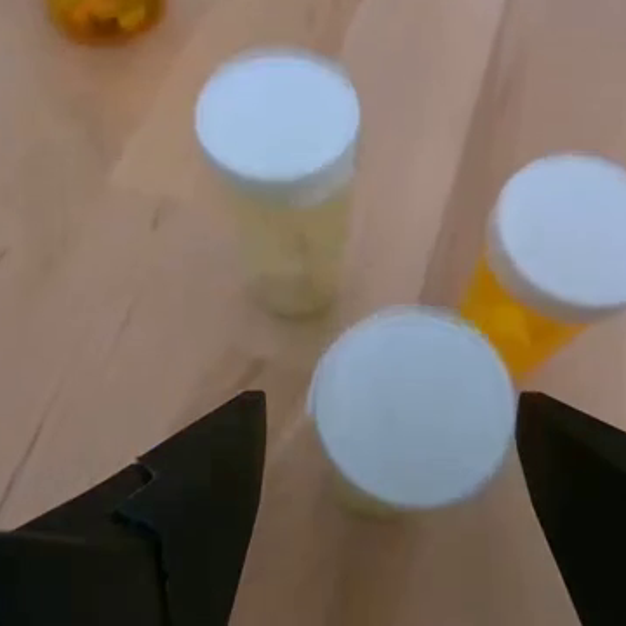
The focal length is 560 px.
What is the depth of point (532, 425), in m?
0.099
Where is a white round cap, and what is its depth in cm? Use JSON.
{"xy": [277, 112], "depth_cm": 8.9}
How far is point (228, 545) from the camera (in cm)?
8.0
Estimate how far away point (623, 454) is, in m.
0.077
